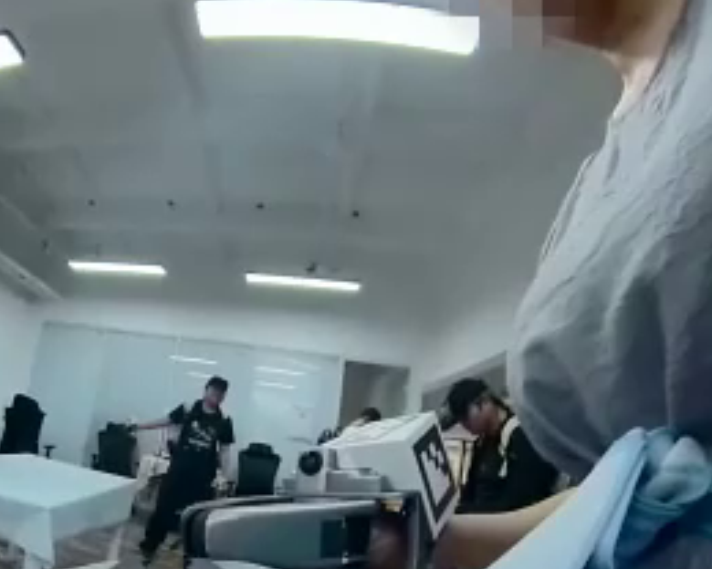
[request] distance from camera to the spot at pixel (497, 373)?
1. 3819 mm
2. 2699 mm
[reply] 1
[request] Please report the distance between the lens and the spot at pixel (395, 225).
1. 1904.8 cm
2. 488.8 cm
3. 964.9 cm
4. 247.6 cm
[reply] 2
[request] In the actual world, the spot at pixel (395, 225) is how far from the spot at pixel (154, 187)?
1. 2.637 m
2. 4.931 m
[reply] 1
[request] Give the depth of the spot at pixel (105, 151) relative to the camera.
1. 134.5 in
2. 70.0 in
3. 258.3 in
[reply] 1
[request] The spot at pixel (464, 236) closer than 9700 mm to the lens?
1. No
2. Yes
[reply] 2
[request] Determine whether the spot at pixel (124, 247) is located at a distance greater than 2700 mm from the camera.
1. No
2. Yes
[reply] 2
